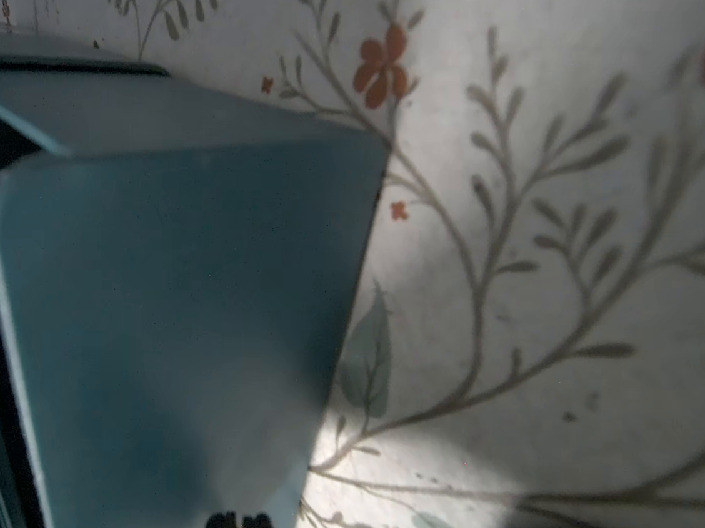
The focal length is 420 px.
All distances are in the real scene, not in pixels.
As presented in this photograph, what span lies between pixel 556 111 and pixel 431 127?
0.019m

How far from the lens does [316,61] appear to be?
9.6 centimetres

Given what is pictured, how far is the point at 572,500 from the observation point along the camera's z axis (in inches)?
3.22

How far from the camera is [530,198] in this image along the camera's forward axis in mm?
77

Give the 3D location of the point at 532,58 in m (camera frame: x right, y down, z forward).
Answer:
(0.025, -0.028, 0.073)

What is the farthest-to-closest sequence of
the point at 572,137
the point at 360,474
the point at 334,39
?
the point at 360,474, the point at 334,39, the point at 572,137

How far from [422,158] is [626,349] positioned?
42mm

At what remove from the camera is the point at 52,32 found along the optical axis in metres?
0.188

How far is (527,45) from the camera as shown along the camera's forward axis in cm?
7.3

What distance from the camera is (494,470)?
89mm

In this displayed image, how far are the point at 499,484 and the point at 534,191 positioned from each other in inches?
2.06

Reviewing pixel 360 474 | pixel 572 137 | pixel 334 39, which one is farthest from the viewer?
pixel 360 474

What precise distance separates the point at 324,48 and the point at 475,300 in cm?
5.8

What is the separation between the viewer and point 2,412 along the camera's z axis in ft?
0.369

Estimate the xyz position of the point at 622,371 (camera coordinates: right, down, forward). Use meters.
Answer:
(0.038, 0.015, 0.074)

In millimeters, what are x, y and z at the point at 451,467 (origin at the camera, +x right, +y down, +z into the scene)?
(20, 41, 95)

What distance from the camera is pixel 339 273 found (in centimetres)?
9.2

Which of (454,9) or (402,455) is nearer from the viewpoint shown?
(454,9)

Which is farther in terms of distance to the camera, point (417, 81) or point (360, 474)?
point (360, 474)

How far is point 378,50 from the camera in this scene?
0.087m

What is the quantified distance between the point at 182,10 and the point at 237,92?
33 mm

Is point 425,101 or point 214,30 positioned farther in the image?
point 214,30
